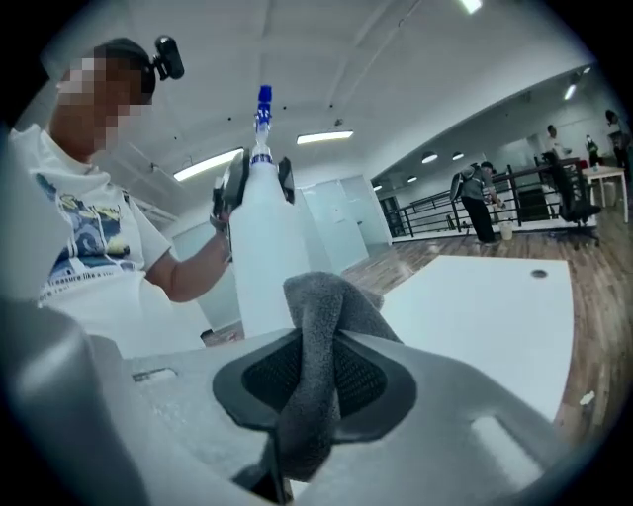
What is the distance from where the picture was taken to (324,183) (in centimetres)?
354.9

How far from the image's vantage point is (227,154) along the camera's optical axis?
1.824 metres

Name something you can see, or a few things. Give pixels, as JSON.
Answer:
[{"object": "cloth", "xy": [315, 377]}]

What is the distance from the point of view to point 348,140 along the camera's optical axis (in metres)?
3.615

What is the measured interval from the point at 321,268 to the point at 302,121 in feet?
10.847

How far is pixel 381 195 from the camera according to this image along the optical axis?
473.1 centimetres

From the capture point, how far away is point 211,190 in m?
2.727

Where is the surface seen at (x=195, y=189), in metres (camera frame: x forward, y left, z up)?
(2.601, 2.707, 1.417)

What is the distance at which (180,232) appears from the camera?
252.2cm

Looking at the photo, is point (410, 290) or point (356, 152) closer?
point (410, 290)

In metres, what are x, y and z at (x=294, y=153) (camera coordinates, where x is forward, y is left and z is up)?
(3.276, 0.597, 2.469)

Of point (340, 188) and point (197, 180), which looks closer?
point (197, 180)

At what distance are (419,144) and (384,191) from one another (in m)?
2.465

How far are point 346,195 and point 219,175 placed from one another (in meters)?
3.116

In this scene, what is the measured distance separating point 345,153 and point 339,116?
3.756ft

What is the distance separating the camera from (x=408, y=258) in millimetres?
2738

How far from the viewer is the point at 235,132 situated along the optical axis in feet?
7.158

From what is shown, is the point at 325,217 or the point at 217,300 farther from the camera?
the point at 325,217
